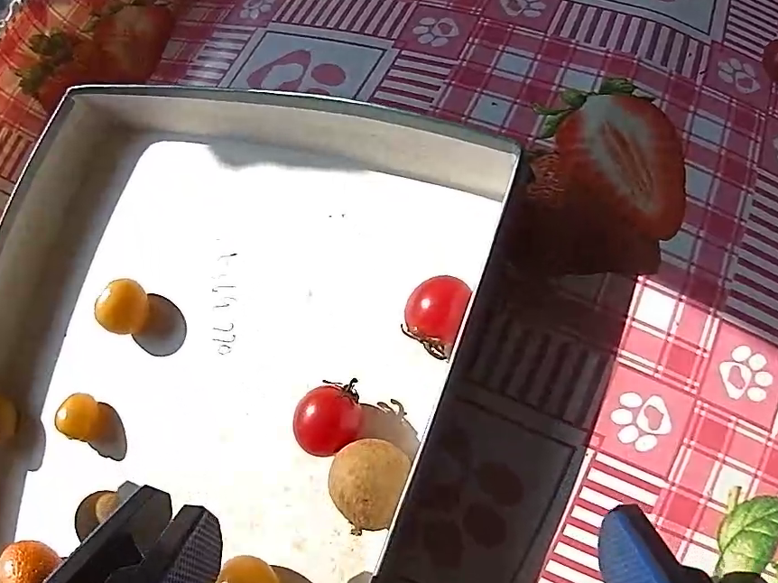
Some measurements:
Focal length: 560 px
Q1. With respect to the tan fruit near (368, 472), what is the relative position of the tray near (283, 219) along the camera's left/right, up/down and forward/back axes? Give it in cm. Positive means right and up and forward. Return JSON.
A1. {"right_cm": -3.5, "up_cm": 8.4, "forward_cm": 4.3}

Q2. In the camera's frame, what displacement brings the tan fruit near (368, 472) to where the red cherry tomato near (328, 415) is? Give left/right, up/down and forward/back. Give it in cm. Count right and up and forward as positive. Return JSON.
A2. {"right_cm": -1.2, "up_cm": 1.5, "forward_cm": 0.8}

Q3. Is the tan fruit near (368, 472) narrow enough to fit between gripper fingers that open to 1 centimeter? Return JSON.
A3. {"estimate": false}

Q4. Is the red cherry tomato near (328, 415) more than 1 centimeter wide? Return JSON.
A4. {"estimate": true}

